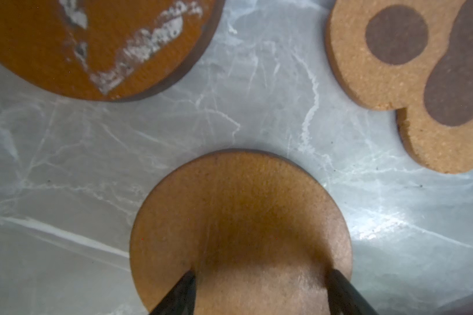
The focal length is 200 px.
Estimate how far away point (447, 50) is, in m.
0.078
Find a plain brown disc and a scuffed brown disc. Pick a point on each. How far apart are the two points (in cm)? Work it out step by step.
Plain brown disc: at (241, 211), depth ~ 9.0 cm
Scuffed brown disc: at (95, 45), depth ~ 7.4 cm
Offset across the image ~ 8.2 cm
Depth offset = 9.0 - 7.4 = 1.6 cm
Straight-line distance = sqrt(offset across the image**2 + depth offset**2) = sqrt(8.2**2 + 1.6**2) = 8.4 cm
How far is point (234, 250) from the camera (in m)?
0.094
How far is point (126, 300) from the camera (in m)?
0.114
